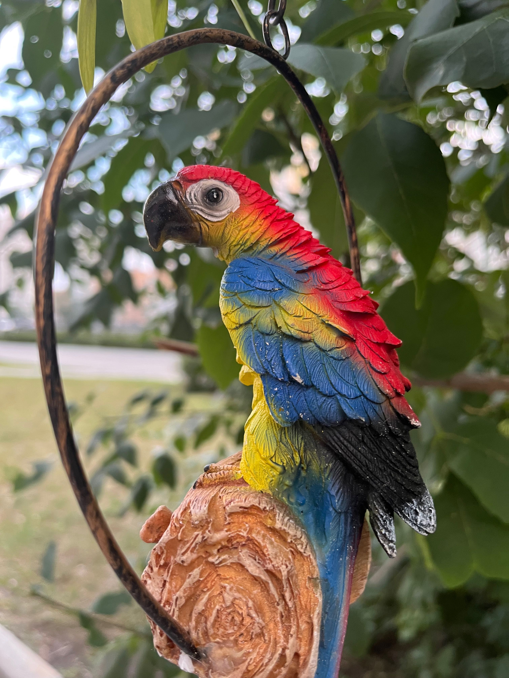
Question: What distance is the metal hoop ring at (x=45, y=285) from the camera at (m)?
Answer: Roughly 0.216 m.

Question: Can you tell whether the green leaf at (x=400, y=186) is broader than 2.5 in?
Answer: No

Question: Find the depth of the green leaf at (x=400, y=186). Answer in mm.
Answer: About 333 mm.

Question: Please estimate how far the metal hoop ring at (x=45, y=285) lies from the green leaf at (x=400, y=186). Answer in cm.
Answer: The distance is about 17.6 cm.

